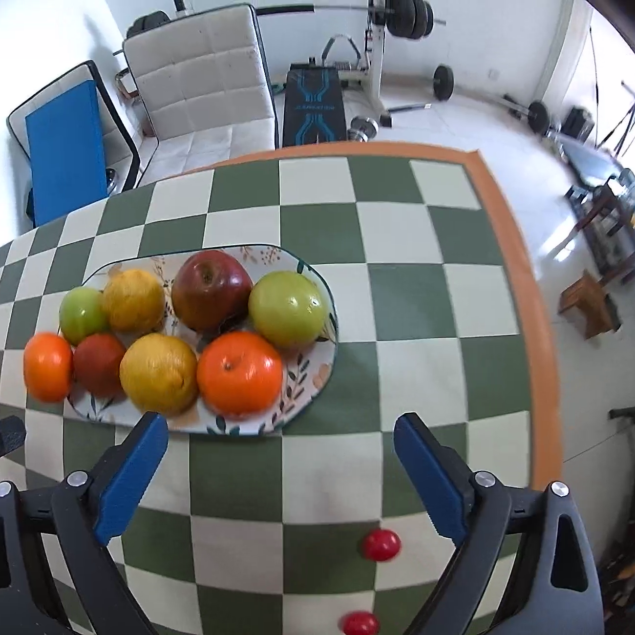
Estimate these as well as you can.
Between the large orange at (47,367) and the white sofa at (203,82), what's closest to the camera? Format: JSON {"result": "large orange"}
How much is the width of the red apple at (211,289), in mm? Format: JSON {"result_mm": 60}
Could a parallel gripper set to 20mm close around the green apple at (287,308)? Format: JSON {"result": false}
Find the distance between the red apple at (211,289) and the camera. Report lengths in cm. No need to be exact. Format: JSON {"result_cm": 20}
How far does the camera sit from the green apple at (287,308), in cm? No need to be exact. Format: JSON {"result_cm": 20}
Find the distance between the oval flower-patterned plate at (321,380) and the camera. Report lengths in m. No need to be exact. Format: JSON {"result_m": 0.21}
